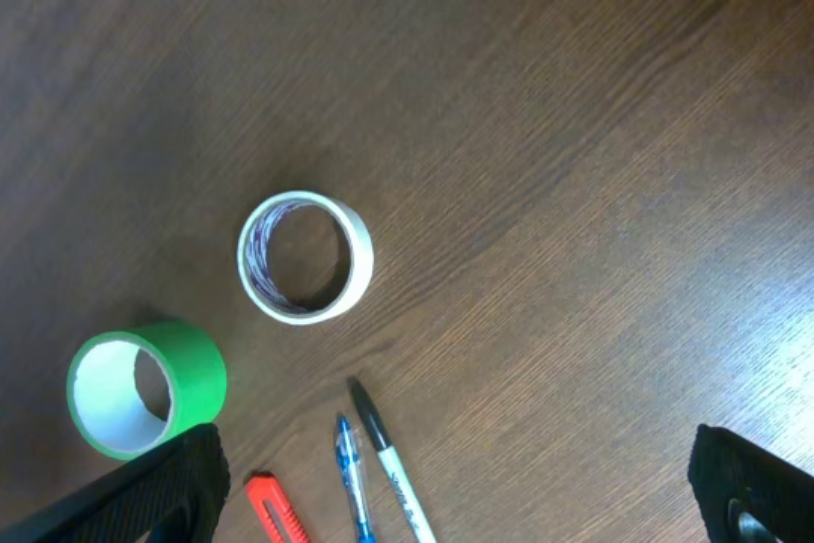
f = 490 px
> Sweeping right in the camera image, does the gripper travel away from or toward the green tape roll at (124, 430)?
away from
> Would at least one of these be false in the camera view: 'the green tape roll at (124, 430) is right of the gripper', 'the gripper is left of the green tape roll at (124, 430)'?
yes
